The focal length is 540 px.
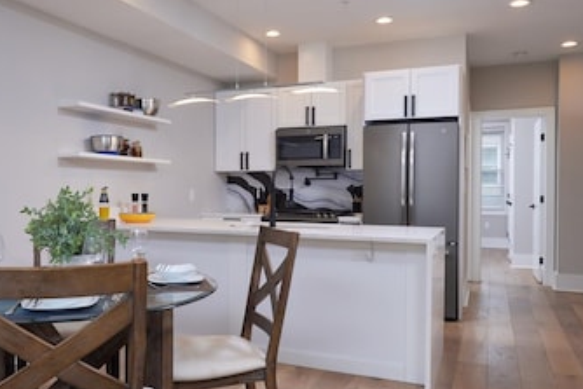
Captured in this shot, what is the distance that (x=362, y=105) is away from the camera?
17.7 feet

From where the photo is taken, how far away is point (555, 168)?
6.43 meters

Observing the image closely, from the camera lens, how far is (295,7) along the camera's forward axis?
14.9ft

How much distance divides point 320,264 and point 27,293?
89.8 inches

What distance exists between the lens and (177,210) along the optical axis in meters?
5.25

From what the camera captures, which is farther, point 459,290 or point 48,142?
point 459,290

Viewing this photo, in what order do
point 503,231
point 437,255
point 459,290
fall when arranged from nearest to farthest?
point 437,255 < point 459,290 < point 503,231

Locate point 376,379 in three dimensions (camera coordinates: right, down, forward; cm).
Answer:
(49, 109, 322)

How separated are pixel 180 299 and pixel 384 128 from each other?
354 centimetres

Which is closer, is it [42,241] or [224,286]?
[42,241]

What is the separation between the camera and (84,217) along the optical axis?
199 centimetres

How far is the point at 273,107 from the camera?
5668 mm

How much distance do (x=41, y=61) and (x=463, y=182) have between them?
3.82 metres

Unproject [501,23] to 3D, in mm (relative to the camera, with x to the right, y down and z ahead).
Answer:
(1846, -1519, 5029)

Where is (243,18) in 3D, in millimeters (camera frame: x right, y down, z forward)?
(-441, -1562, 4784)

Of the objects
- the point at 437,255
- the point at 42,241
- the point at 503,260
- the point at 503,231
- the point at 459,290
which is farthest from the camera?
the point at 503,231

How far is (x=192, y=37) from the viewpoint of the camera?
4.37 meters

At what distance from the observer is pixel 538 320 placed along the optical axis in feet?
16.2

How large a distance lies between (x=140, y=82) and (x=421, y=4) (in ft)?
8.03

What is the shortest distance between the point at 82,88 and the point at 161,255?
1456 millimetres

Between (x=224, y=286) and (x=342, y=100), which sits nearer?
(x=224, y=286)

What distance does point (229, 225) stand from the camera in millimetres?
3564

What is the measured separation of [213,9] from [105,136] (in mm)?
1445
